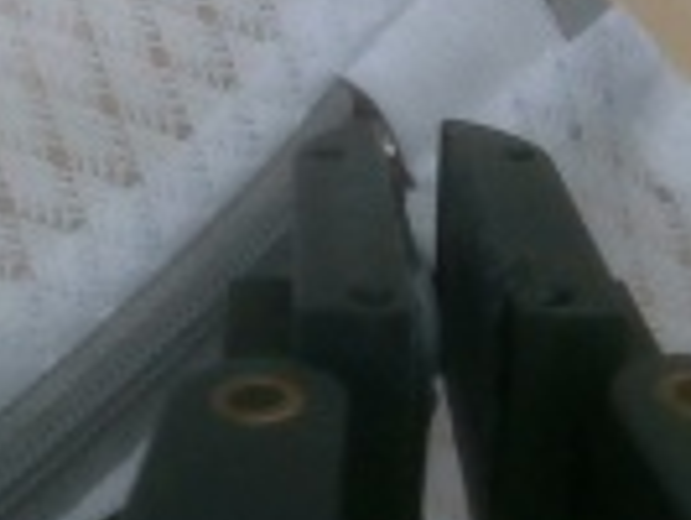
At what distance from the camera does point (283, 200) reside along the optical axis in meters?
0.12

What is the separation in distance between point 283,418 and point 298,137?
0.06 meters

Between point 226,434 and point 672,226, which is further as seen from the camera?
point 672,226

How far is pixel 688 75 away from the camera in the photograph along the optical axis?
13.6 cm

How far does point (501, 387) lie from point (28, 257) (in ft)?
0.19

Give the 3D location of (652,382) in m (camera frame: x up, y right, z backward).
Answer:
(-0.007, 0.019, -0.072)

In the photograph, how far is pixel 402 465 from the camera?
77 millimetres

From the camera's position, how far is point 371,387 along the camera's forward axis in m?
0.08

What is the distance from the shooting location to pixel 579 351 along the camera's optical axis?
0.07 m

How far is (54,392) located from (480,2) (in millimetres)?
65

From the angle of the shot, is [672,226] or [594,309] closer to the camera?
[594,309]

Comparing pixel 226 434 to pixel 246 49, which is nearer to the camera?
pixel 226 434

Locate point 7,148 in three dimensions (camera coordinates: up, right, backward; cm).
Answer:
(1.2, -3.5, -11.5)

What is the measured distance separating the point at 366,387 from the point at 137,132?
52mm

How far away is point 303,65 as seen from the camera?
12.4 centimetres

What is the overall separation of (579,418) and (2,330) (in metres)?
0.06

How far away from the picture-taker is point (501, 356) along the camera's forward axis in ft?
0.25

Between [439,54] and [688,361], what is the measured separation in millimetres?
62

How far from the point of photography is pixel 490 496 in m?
0.08

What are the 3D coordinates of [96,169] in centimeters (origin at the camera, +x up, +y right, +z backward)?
(1.0, -2.6, -11.6)

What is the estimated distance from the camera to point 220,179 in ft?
0.39
